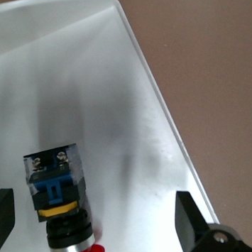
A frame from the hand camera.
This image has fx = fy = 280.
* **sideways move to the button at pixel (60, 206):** Left by 2.3 centimeters
